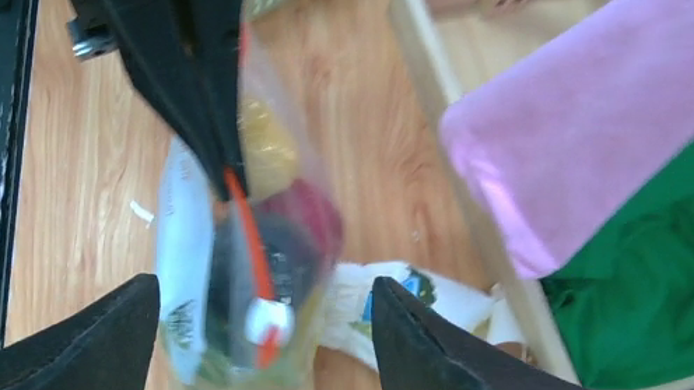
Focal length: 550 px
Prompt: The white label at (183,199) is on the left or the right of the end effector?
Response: The white label? left.

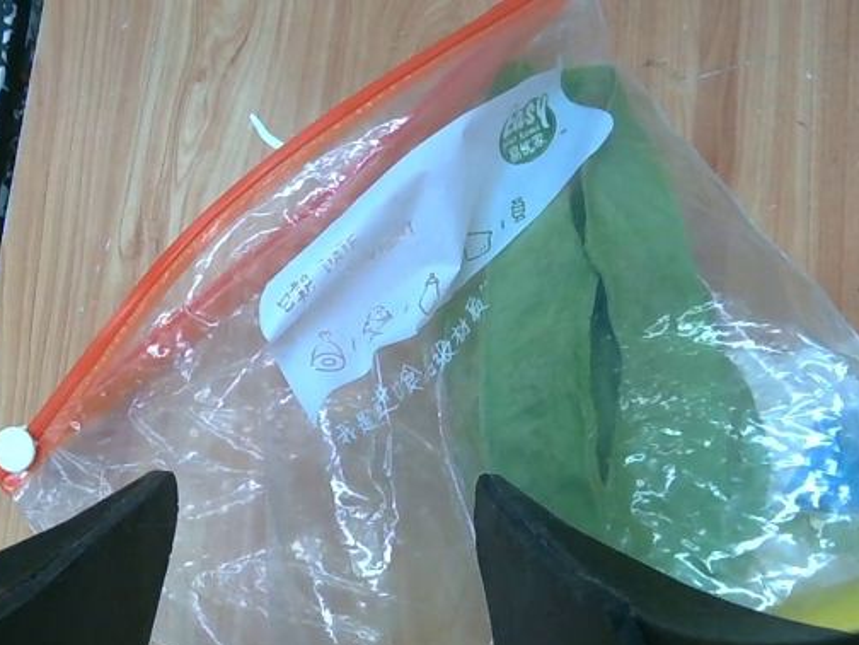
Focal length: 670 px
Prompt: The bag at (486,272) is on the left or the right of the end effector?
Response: The bag? right.

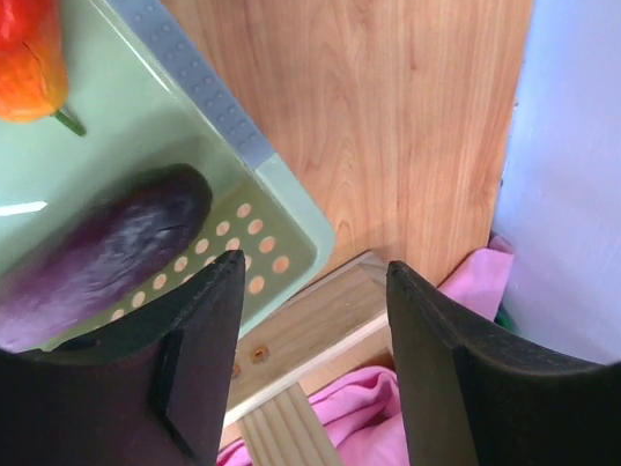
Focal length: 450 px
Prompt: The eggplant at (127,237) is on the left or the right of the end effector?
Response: The eggplant? left.

